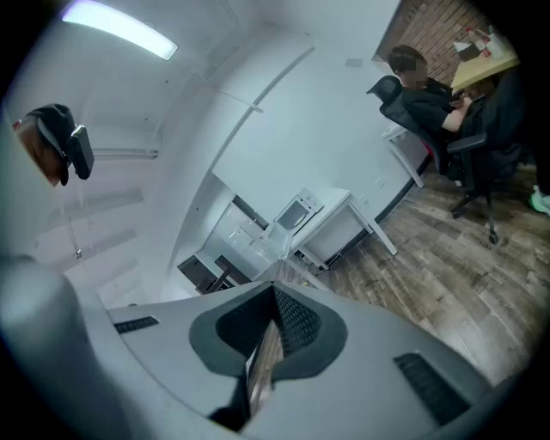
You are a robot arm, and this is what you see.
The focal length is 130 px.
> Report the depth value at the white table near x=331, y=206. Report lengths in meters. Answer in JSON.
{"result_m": 1.00}
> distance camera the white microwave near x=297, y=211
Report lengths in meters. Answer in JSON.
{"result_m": 1.26}
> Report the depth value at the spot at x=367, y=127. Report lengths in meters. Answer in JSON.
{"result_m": 1.15}
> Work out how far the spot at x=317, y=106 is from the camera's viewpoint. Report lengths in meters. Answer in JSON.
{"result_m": 1.21}
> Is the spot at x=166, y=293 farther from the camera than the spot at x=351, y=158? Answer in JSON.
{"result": true}
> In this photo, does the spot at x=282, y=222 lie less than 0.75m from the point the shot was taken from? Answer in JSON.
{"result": false}
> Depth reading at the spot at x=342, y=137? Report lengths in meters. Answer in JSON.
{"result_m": 1.26}
